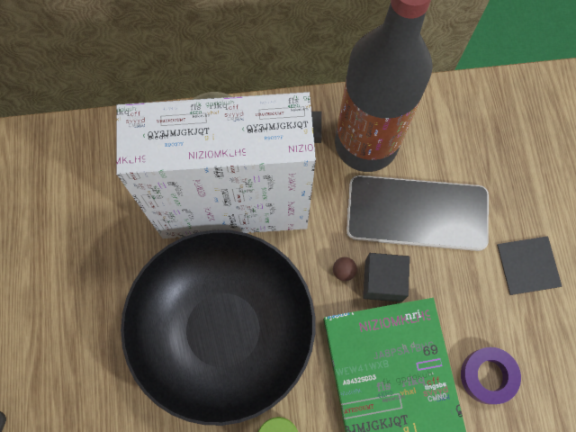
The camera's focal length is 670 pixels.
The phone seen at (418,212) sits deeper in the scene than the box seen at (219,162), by 20.8 cm.
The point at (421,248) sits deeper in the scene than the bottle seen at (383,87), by 16.4 cm.
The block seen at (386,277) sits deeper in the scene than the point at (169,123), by 14.3 cm.
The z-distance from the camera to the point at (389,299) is 72.9 cm.
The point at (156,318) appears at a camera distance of 71.8 cm.
